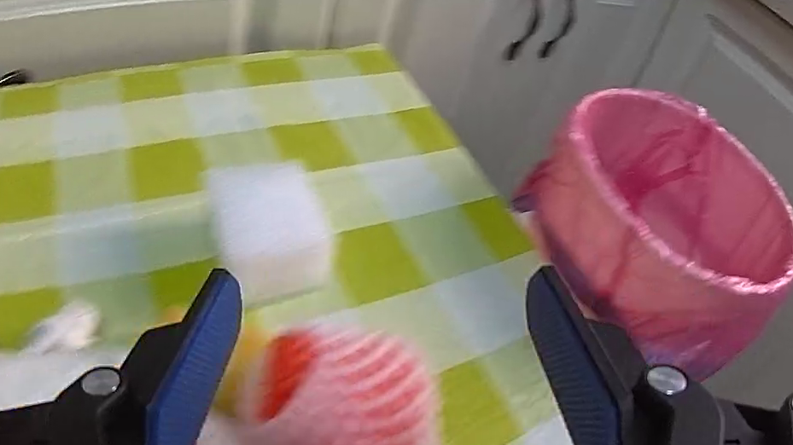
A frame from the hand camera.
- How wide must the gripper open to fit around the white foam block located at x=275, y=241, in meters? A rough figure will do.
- A grasp on the white foam block located at x=275, y=241 requires a jaw opening of about 0.06 meters.
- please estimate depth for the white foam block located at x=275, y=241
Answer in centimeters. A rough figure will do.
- The z-distance from the camera to the white foam block located at x=275, y=241 is 27 centimeters.
